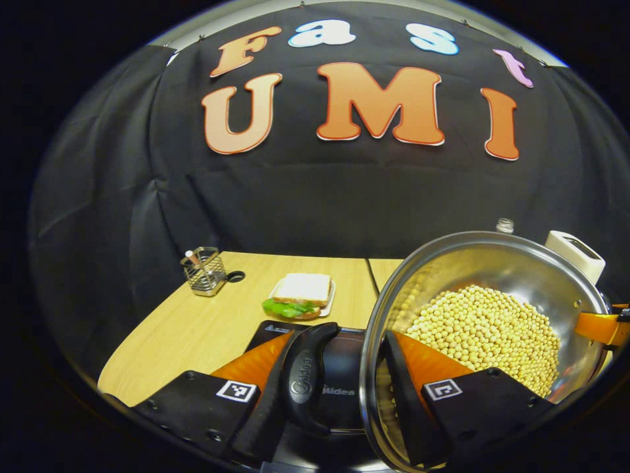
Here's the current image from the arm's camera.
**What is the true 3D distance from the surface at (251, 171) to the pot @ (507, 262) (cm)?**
62.8

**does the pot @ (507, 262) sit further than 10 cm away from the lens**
yes

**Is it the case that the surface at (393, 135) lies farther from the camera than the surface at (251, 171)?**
no

